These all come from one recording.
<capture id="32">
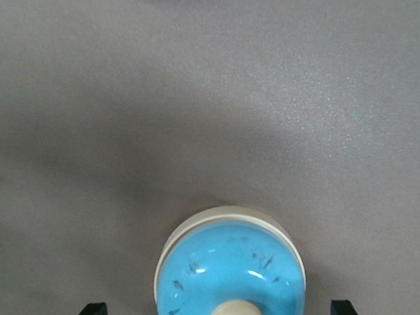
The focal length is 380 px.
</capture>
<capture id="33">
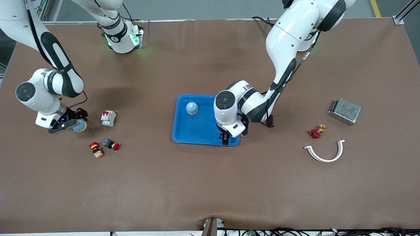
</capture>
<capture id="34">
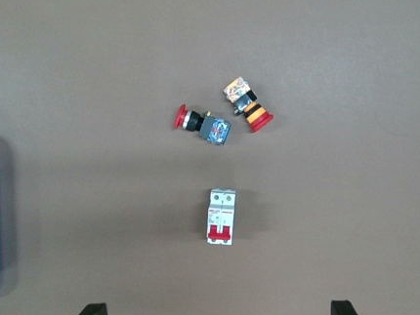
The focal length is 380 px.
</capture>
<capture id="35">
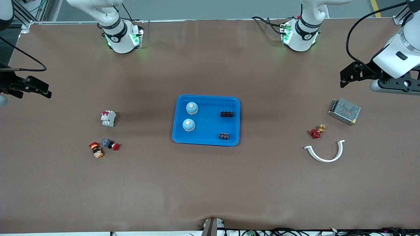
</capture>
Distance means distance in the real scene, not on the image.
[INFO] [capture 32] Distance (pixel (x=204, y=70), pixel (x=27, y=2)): 7.3 centimeters
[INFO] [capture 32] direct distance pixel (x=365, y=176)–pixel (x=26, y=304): 15.9 centimeters
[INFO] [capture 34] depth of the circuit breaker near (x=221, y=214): 52.3 centimeters
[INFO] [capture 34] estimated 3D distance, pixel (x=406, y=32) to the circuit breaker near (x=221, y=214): 37.7 centimeters
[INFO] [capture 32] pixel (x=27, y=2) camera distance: 15.6 centimeters
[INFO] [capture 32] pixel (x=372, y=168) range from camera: 15.9 centimeters
